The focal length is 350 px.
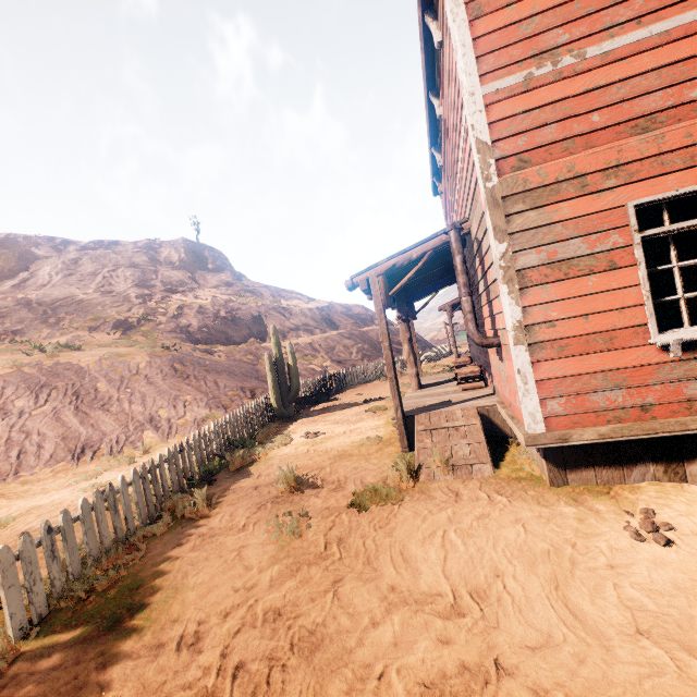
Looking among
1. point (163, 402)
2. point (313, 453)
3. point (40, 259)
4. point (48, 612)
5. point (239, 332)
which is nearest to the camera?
point (48, 612)

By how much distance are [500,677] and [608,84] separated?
5454 mm

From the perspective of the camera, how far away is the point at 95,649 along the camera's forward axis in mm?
2994

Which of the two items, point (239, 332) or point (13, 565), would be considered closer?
point (13, 565)

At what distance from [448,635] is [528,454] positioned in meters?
3.04

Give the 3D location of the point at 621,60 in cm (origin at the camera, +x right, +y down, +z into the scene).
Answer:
(287, -303, 367)

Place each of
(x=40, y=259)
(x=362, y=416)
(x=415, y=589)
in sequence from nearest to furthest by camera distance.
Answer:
(x=415, y=589)
(x=362, y=416)
(x=40, y=259)

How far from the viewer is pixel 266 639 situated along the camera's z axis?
2934 millimetres

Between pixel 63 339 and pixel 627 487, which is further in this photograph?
pixel 63 339

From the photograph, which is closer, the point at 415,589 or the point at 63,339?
the point at 415,589

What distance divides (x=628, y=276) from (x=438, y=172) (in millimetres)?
8108

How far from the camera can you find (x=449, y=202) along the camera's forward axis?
895 cm

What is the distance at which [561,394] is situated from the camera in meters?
3.94

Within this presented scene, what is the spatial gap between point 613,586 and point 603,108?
4.63 meters

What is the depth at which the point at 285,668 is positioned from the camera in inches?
103

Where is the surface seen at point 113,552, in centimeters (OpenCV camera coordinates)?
(-297, 258, 441)

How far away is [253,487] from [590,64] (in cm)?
731

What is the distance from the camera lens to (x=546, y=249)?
12.9ft

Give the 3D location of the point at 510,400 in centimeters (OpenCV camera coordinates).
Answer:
(235, 75, 507)

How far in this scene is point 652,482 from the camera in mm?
3820

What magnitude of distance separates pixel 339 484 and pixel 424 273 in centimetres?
504

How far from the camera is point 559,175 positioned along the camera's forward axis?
385 cm

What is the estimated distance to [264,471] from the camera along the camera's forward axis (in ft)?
22.6
